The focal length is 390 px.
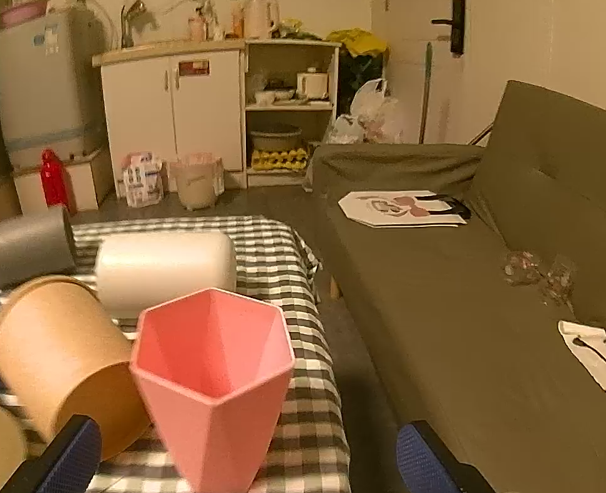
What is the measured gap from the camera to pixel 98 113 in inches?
70.90

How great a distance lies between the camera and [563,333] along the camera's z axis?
62.5 centimetres

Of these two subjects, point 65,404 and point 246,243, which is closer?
point 65,404

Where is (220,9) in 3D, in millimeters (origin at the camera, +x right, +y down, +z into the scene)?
(-420, -1425, 1929)

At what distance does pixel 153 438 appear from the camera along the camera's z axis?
19.6cm

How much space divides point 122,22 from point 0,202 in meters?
1.219

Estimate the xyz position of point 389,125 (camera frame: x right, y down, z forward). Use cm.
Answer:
(46.3, -64.5, 194.6)

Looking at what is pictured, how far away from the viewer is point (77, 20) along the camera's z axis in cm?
146.7

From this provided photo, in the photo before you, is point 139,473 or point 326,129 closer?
point 139,473

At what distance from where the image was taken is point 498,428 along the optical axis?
17.71 inches

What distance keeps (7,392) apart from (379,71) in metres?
2.231

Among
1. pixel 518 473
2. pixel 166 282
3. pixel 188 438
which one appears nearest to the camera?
pixel 188 438

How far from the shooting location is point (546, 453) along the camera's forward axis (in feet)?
1.326

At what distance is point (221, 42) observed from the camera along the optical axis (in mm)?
1693

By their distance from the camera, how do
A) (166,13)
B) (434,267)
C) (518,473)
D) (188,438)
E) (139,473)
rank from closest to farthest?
(188,438) < (139,473) < (518,473) < (434,267) < (166,13)

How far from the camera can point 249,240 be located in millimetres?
425

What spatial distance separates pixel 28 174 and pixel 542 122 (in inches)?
86.25

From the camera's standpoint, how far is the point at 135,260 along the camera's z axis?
262 mm

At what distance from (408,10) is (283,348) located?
6.842 ft

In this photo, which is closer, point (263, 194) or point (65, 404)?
point (65, 404)

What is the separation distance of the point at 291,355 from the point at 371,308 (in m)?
0.610

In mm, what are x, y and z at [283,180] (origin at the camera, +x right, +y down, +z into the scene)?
(-104, -366, 2103)

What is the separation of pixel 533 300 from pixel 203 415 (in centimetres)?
81.3
